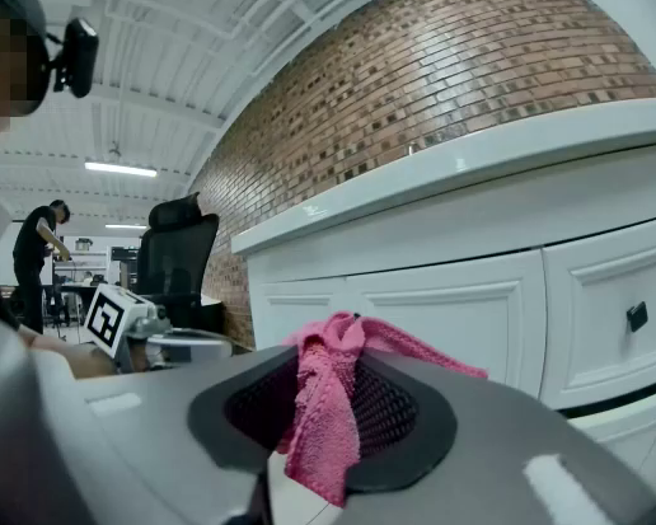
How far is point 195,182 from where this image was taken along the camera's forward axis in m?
2.756

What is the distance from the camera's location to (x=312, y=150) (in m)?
1.014

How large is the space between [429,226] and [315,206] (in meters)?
0.186

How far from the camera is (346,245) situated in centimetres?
33.7

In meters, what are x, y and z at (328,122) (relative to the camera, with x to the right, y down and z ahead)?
(0.006, -0.790, 0.931)

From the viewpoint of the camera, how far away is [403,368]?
7.4 cm

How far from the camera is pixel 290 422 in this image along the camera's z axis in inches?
3.50

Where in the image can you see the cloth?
[326,420]

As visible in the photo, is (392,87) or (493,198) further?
(392,87)

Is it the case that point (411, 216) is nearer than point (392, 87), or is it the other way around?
point (411, 216)

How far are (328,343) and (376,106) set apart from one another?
104.9 centimetres

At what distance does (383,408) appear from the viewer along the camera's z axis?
70mm

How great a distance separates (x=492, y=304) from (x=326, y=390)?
24.2 centimetres

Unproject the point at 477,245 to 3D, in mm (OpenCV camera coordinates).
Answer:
(192, -19, 211)

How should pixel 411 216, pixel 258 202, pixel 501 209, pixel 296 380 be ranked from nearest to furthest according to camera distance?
pixel 296 380 → pixel 501 209 → pixel 411 216 → pixel 258 202

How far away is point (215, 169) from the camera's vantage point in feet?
6.844

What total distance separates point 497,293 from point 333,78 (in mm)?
1380

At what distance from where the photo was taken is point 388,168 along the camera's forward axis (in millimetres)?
241
